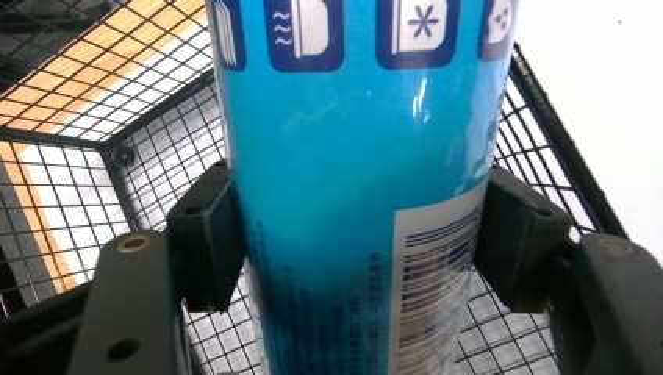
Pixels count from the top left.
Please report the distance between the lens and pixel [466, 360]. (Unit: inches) 6.9 in.
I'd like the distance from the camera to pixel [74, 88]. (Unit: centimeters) 23.8 cm.
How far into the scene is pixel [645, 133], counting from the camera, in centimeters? 15.9 cm.
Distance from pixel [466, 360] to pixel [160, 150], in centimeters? 21.9 cm.
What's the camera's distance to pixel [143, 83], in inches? 8.3 in.
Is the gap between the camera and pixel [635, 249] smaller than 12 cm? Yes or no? Yes.
